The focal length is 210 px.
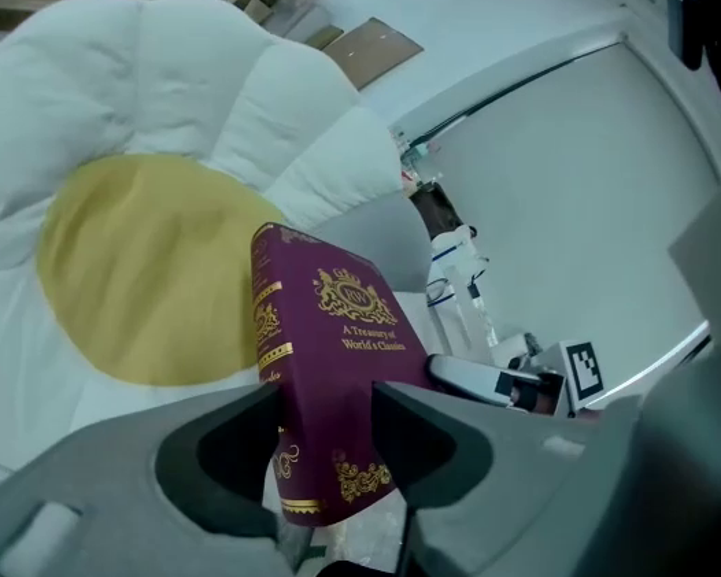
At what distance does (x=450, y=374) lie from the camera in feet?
0.554

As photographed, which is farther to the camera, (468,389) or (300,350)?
(468,389)

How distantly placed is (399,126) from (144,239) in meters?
1.201

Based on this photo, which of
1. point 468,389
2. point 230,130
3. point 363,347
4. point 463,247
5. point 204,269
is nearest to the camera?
point 363,347

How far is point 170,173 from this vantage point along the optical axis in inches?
7.51

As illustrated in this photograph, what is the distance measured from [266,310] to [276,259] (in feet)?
0.110

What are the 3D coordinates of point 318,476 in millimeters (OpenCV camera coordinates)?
(-17, 89, 77)

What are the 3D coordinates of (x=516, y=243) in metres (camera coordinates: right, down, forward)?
(0.789, -0.222, 0.923)

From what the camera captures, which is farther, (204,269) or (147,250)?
(204,269)

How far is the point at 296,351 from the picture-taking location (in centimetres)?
10.5

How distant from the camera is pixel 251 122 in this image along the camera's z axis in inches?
11.35

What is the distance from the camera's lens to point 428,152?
1.003 meters

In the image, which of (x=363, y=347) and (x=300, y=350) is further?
(x=363, y=347)

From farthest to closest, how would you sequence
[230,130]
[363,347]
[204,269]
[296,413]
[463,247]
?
[463,247] → [230,130] → [204,269] → [363,347] → [296,413]

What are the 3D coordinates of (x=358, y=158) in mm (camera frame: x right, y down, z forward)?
(1, -294, 421)

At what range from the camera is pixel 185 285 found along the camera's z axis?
171mm

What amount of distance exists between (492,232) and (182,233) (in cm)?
121.1

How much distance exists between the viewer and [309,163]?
1.274 feet

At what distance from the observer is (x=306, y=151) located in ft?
1.252

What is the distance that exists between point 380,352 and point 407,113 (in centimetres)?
119.7

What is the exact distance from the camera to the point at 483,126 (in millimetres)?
939

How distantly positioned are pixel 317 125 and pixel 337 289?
422mm

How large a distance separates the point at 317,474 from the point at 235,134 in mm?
477
